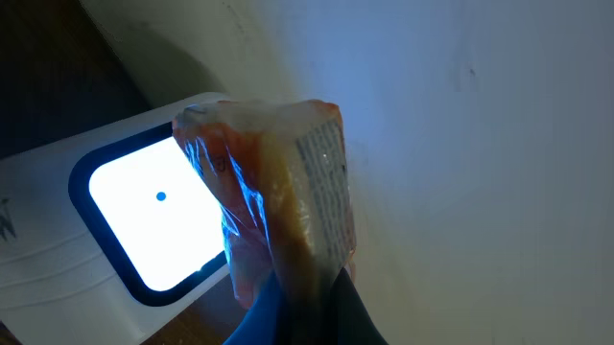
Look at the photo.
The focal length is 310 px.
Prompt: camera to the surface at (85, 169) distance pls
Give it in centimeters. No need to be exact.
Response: 12 cm.

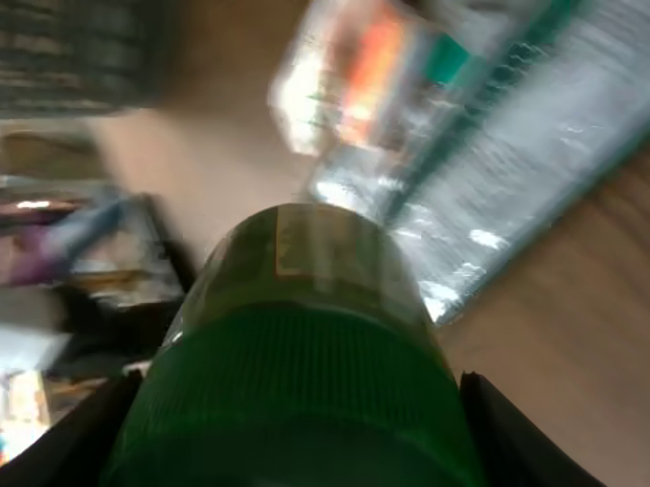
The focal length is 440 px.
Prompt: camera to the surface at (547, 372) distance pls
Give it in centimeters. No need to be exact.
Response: 23 cm.

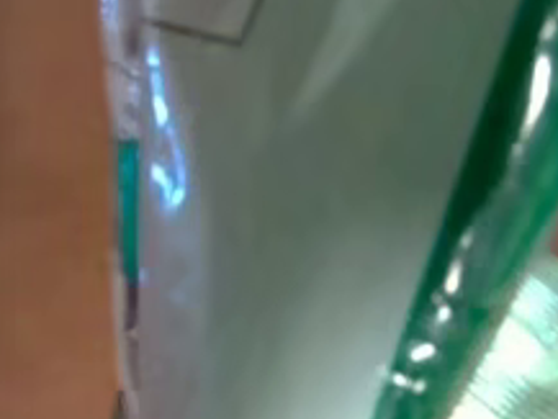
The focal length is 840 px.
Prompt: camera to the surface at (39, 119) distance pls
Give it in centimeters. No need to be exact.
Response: 36 cm.

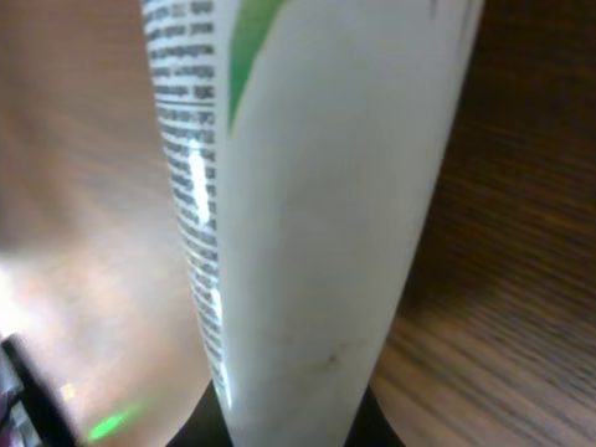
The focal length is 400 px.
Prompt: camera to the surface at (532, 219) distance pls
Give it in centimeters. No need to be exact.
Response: 8 cm.

